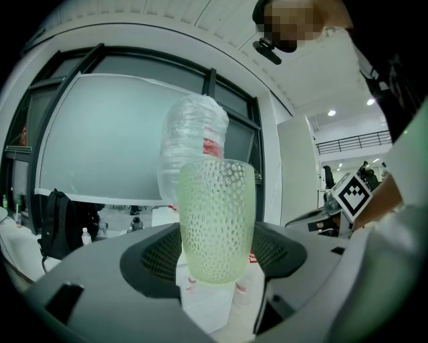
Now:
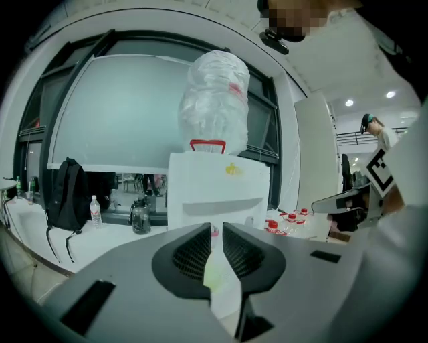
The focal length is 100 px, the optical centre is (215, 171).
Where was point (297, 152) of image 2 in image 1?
[279, 173]
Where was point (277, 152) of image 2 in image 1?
[260, 173]
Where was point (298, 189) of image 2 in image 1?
[281, 209]
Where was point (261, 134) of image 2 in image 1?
[244, 155]
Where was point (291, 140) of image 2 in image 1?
[273, 161]
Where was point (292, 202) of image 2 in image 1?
[276, 221]
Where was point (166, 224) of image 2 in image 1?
hidden
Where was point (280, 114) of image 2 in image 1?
[263, 135]
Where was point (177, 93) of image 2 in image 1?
[161, 121]
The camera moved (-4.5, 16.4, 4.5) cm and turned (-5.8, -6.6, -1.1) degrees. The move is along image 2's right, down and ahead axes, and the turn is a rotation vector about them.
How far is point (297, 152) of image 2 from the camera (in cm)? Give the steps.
Match in image 1: (279, 173)
Lens distortion: too large to triangulate
Depth by eye ~ 100.7 cm
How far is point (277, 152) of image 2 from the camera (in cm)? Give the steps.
Match in image 1: (260, 173)
Lens distortion: too large to triangulate
Depth by eye ~ 121.1 cm
